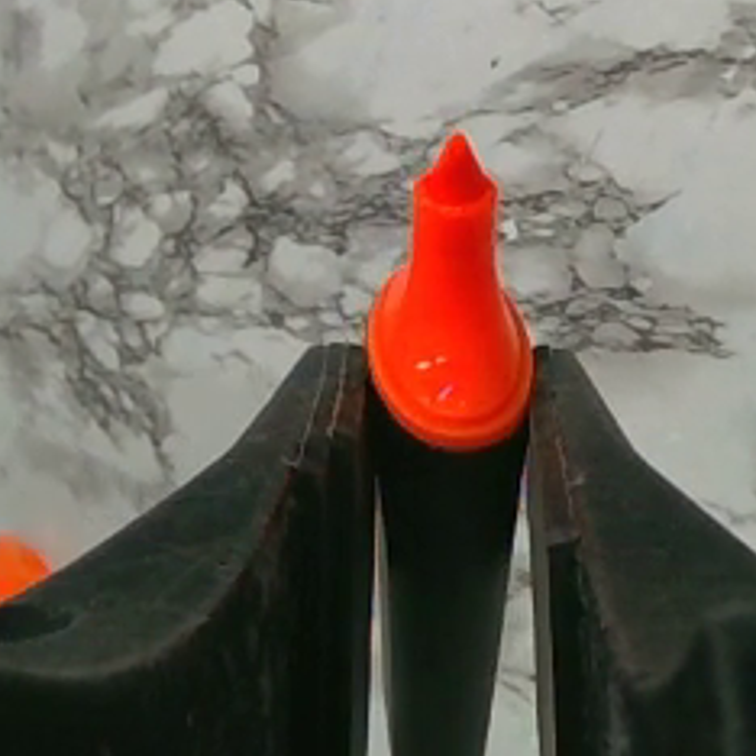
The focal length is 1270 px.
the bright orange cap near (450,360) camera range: 122 mm
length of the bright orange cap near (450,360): 26 mm
